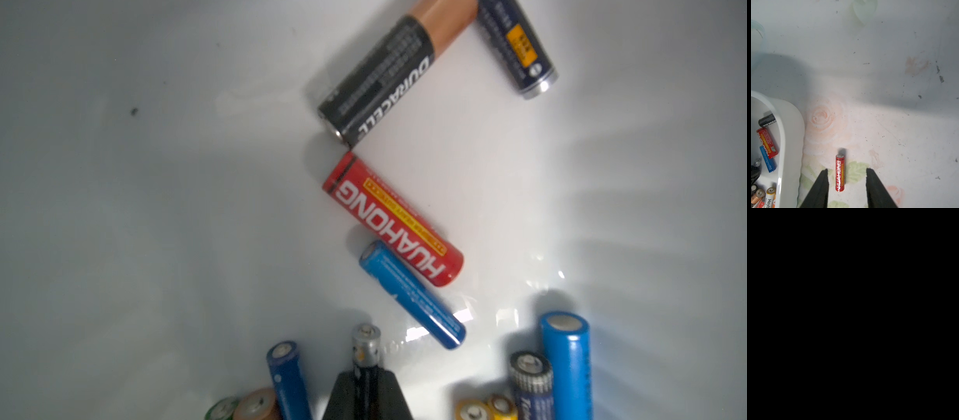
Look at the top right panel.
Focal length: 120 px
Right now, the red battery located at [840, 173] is 8.5 centimeters from the gripper tips.
